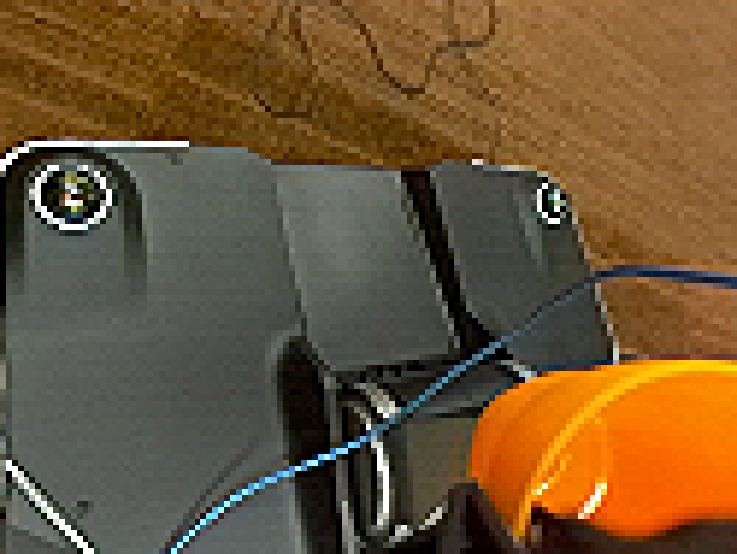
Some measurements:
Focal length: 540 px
Check: the spot at pixel (486,191) nearer than 40 centimetres to camera? Answer: no
Need the camera-distance difference: the spot at pixel (474,321) minus the spot at pixel (8,468). Answer: 22.4 centimetres
How far is the spot at pixel (344,409) from where the picture was taken? Answer: 41.1 centimetres
Distance of the spot at pixel (492,274) from camera < 25 centimetres? Answer: no
What distance is the spot at pixel (232,444) from the camera at? Answer: 42.0 centimetres
Find out if the spot at pixel (344,462) is farther than 20 centimetres from the camera Answer: yes
